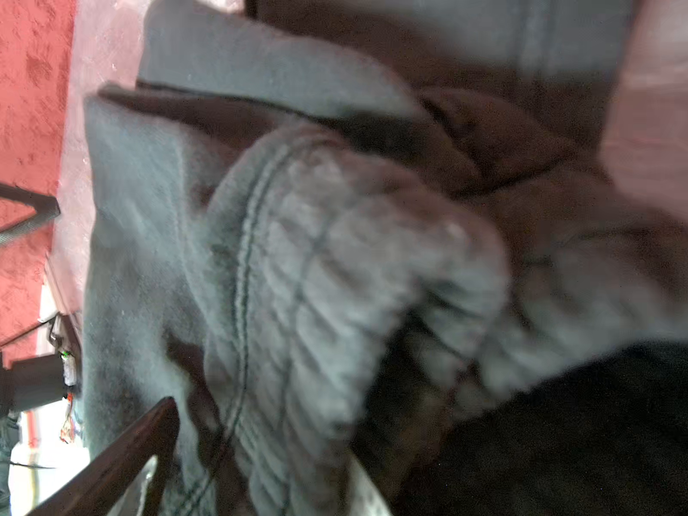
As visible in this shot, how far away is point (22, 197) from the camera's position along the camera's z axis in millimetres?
184

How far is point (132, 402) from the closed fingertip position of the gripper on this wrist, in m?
0.080

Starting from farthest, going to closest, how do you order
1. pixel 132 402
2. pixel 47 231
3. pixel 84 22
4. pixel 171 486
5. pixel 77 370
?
pixel 47 231, pixel 84 22, pixel 77 370, pixel 132 402, pixel 171 486

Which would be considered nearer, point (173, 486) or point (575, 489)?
point (575, 489)

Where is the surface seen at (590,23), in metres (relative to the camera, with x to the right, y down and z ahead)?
(0.063, -0.057, 0.082)

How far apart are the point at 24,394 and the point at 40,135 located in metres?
0.425

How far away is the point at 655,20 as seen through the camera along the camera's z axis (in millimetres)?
78

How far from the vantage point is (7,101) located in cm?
41.0

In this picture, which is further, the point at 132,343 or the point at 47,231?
the point at 47,231

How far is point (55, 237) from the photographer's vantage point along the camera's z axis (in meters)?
0.475

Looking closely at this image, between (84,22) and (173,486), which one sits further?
(84,22)

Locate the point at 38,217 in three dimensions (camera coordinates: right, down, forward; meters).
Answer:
(-0.232, -0.028, 0.193)

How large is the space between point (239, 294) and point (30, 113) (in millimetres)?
678

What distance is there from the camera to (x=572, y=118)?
0.086 meters

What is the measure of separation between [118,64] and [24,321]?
58.4 centimetres

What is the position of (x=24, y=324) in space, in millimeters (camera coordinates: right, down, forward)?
(-673, 131, 538)

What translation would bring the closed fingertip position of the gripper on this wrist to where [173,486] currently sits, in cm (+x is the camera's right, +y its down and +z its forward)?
(-4.4, 2.3, -0.3)

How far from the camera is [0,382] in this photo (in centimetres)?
28.3

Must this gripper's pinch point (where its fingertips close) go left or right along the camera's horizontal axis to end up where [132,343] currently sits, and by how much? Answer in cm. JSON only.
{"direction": "left", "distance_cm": 8.0}

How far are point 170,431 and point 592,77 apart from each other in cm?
14.7

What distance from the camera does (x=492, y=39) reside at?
0.087 meters

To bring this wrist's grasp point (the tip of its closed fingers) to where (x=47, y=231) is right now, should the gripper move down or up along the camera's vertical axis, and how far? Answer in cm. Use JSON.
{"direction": "up", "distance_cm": 9.8}

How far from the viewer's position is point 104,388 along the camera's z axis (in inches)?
4.74

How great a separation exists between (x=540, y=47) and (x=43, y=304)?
2.673 ft

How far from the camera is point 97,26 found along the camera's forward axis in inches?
13.65

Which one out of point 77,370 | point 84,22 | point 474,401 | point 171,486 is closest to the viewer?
point 474,401

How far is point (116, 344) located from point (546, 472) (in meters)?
0.156
